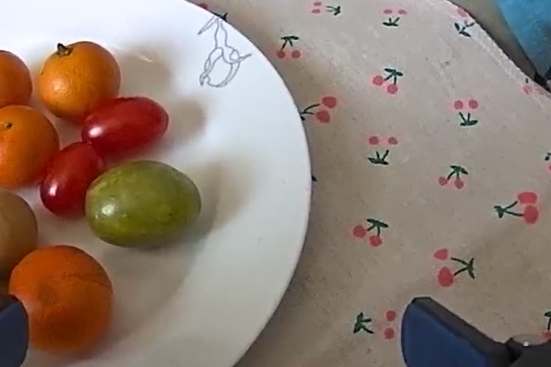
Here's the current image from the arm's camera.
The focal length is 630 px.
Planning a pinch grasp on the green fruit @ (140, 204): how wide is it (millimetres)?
Just about 36 millimetres.
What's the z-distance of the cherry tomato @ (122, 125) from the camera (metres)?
Maybe 0.210 metres.
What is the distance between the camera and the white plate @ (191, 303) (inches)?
About 7.2 inches.
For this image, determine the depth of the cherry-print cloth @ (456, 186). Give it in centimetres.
Around 21.1 centimetres.
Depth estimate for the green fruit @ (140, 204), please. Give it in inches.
Roughly 7.3 inches from the viewpoint.
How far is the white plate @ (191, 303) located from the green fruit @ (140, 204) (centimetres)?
Close to 3.3 centimetres.
